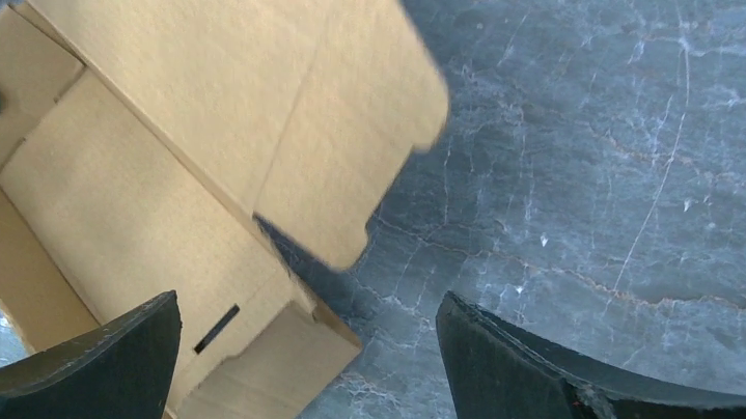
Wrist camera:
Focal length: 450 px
**After a 2.8 centimeters push forward along its pointing axis, is the end effector still shy of the box near (205, 113)? Return a boolean.**
True

**L/R offset to the box near (205, 113) from the tips?**
Left by 3.6 centimeters

